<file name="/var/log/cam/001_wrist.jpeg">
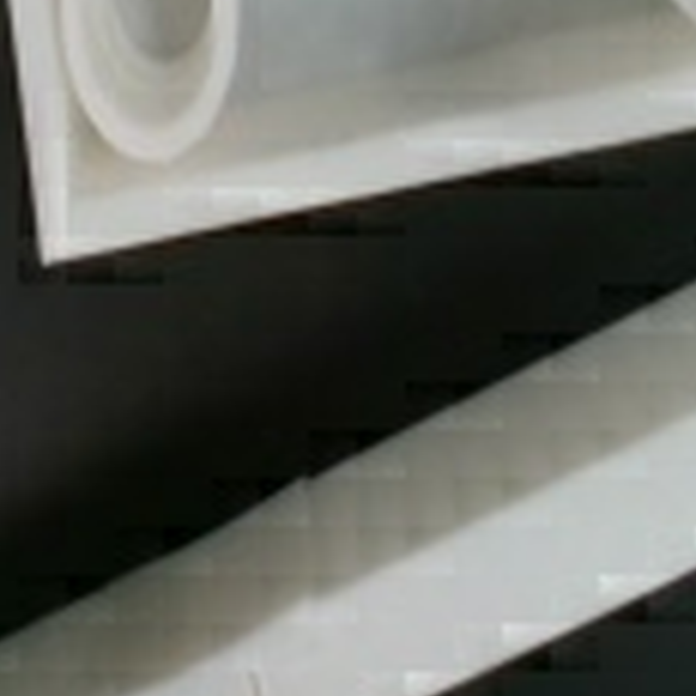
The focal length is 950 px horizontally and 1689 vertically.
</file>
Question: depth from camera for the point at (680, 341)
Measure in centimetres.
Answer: approximately 22.0 cm

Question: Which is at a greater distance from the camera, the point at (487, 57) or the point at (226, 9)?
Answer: the point at (487, 57)

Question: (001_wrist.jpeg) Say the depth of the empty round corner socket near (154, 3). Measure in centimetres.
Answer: approximately 19.8 cm

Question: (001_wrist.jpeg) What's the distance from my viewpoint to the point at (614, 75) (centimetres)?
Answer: approximately 18.9 cm

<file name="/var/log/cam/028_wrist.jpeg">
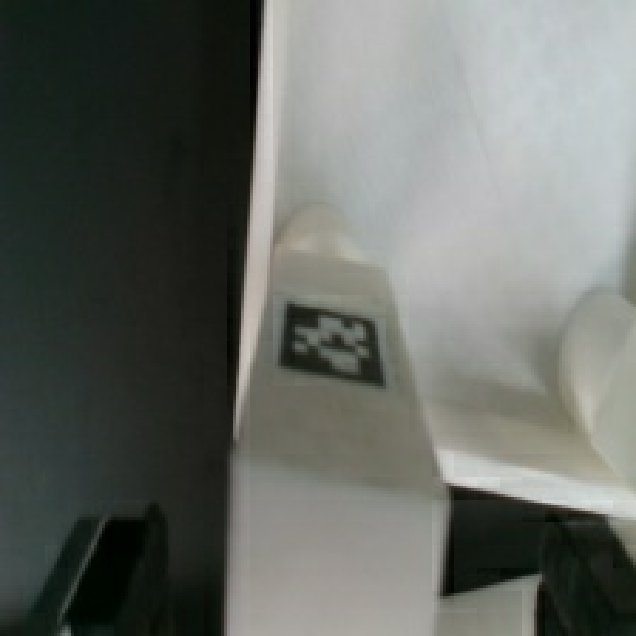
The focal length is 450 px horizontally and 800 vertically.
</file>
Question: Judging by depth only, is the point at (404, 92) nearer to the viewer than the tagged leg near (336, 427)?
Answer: no

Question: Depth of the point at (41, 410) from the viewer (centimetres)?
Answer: approximately 16.0 cm

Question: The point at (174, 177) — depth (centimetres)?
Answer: approximately 15.2 cm

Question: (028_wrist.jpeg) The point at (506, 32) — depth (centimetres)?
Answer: approximately 15.7 cm

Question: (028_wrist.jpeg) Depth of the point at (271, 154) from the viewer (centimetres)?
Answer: approximately 12.7 cm

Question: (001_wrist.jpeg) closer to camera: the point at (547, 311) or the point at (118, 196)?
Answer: the point at (118, 196)

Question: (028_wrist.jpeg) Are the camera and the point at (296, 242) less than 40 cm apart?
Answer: yes

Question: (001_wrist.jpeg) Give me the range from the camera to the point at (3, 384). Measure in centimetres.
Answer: approximately 21.8 cm

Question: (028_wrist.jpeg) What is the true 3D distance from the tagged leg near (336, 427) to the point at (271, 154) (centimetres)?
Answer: approximately 7.0 cm

